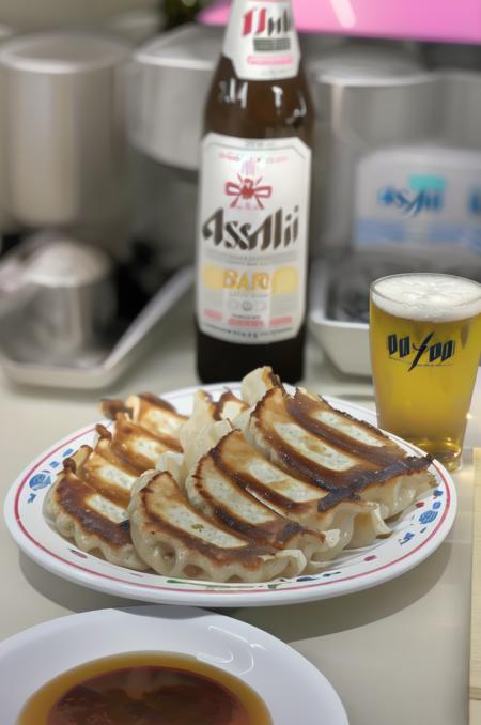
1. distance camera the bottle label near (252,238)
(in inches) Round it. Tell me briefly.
Maybe 40 inches.
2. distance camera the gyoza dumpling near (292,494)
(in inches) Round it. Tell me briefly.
Maybe 34 inches.
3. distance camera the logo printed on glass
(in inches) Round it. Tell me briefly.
Maybe 37 inches.
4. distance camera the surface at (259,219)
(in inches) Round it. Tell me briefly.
Maybe 40 inches.
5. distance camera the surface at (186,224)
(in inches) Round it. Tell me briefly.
Maybe 53 inches.
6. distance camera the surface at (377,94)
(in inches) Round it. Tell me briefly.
Maybe 45 inches.
